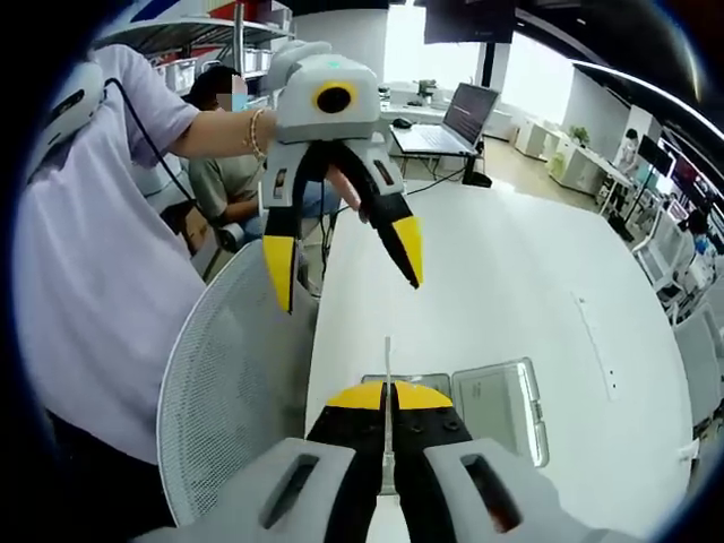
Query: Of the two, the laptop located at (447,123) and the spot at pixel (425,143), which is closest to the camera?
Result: the spot at pixel (425,143)
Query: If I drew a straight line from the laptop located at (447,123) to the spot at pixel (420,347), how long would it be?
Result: ~946 mm
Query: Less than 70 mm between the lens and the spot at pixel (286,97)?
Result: no
